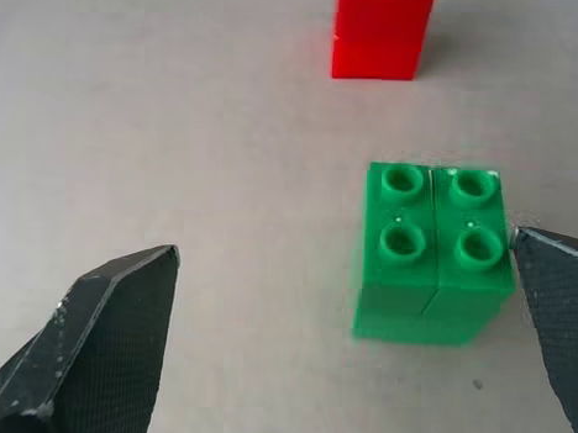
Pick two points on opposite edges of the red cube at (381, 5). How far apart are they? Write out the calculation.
Physical size ~ 3.0 cm
Opposite edges: (336, 3), (431, 9)
Size in the image = sqrt((431 - 336)**2 + (9 - 3)**2) = 95 px
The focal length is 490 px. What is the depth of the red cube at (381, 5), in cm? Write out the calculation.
Distance from the camera = focal length * physical size / size in the image = 490 * 3.0 / 95 = 15.5 cm
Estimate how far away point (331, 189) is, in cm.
14.5
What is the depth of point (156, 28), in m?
0.179
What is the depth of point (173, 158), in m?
0.150
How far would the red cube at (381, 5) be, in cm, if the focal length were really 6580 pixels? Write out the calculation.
Distance from the camera = focal length * physical size / size in the image = 6580 * 3.0 / 95 = 207.8 cm
